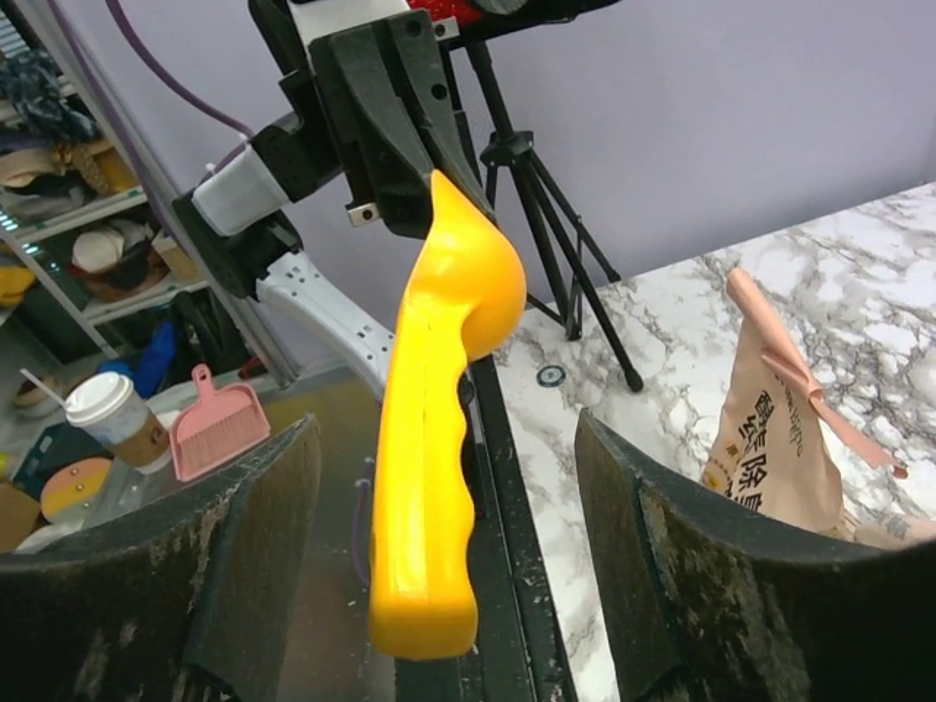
**Question:** quick q: the handle at pixel (424, 607) or the cup at pixel (106, 405), which is smaller in real life?
**Answer:** handle

**Question:** Quick one: is the bag at pixel (771, 464) closer to the lens than the handle at pixel (424, 607), or farther?
**Answer:** farther

**Question:** Which way, closer to the camera or farther from it, must the handle at pixel (424, 607) be carried to arrive at the cup at pixel (106, 405)?
**Answer:** farther

